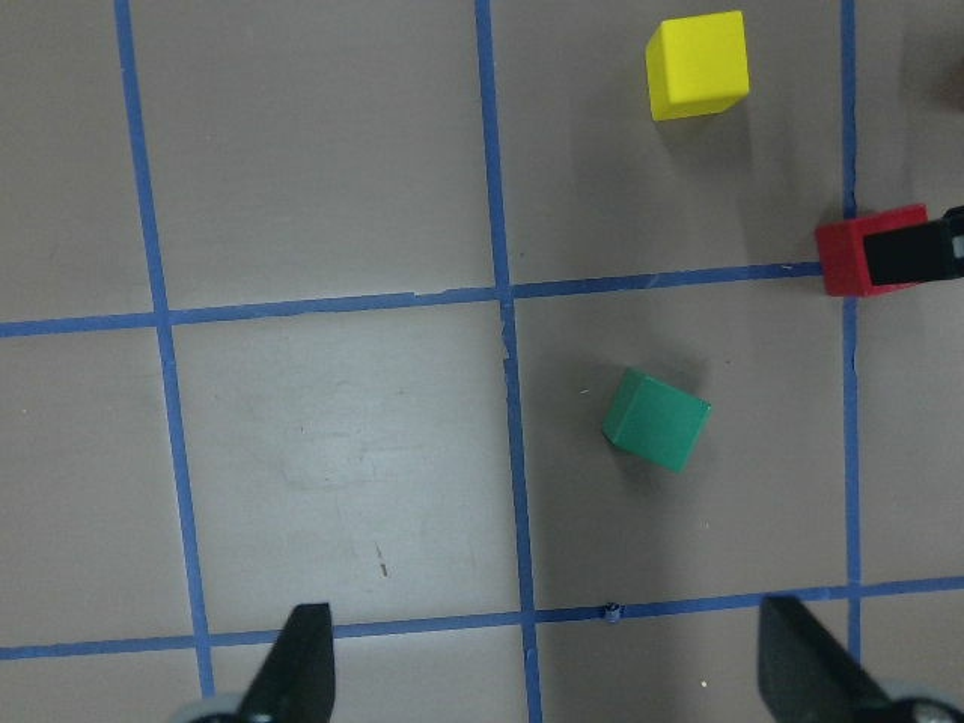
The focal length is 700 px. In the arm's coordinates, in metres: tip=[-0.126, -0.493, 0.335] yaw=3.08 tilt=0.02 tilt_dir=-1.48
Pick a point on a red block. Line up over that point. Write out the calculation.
Red block: pixel (838, 240)
Spot straight below the gripper: (505, 405)
Gap right in the image ≈ 0.218 m
Gap up in the image ≈ 0.113 m
Image right, in the arm's axes = (cos(yaw), sin(yaw)) = (cos(3.08), sin(3.08)) = (-0.998, 0.062)
Image up, in the arm's axes = (-sin(yaw), cos(yaw)) = (-0.062, -0.998)
Move = gap right × image right + gap up × image up = 0.218 × (-0.998, 0.062) + 0.113 × (-0.062, -0.998) = (-0.225, -0.099) m
Target = tip + move = (-0.126, -0.493) + (-0.225, -0.099) = (-0.351, -0.592) m
Length of the move = √((-0.225)² + (-0.099)²) = 0.246 m
Lined up to begin with (within 0.02 m)? 0.246 ≥ 0.02, so no
